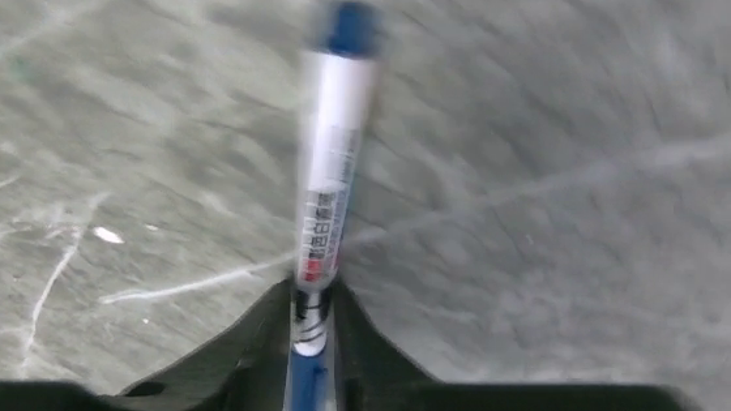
Spatially speaking, is the gripper on the right-hand side of the small blue cap located at (x=354, y=33)?
[a] No
[b] Yes
Answer:
[a]
In camera terms, the target is the marker located at (x=342, y=59): what left/right, up/down and forward/back move should the small blue cap located at (x=354, y=33) make to get there? I need it in mm.
Answer:
2 millimeters to the left / 4 millimeters down / 3 millimeters forward
